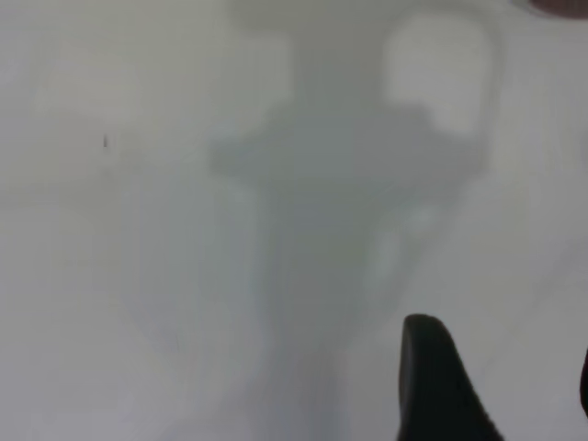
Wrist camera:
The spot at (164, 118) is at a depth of 34 centimetres.
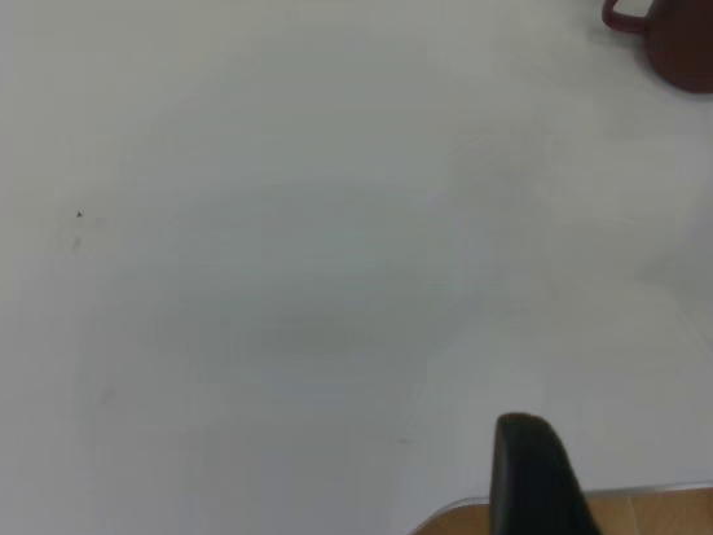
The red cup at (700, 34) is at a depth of 55 centimetres.
